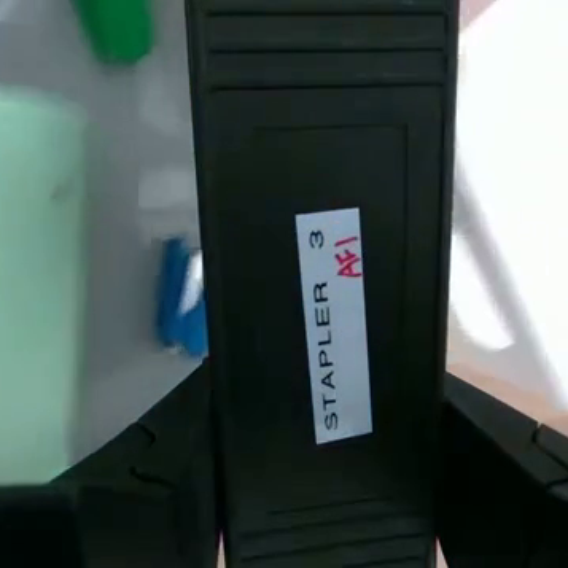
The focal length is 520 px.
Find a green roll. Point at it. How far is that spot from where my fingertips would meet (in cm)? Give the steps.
Where the fingertips would meet: pixel (317, 377), depth ≈ 11.0 cm
Green roll: pixel (115, 18), depth ≈ 15.8 cm
Forward = object depth - fingertip depth = 15.8 - 11.0 = 4.8 cm
Right of the fingertips ≈ -5.8 cm
Down from the fingertips ≈ -10.2 cm
Total distance = sqrt(forward^2 + right^2 + down^2) = sqrt(4.8^2 + (-5.8)^2 + (-10.2)^2) = 12.7 cm
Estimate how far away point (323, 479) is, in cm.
8.3
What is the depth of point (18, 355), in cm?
12.7
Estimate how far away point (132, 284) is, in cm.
17.8
